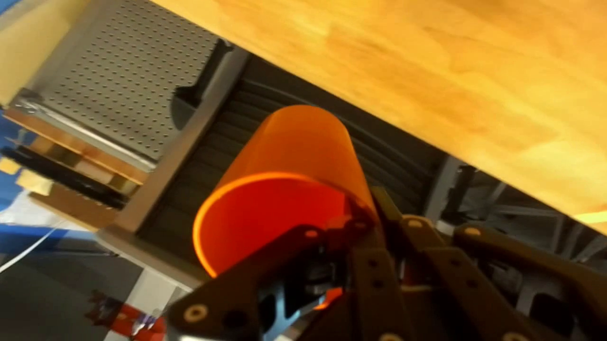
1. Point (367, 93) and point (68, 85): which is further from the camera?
point (68, 85)
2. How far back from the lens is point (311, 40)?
0.422 metres
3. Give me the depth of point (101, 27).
1.111 metres
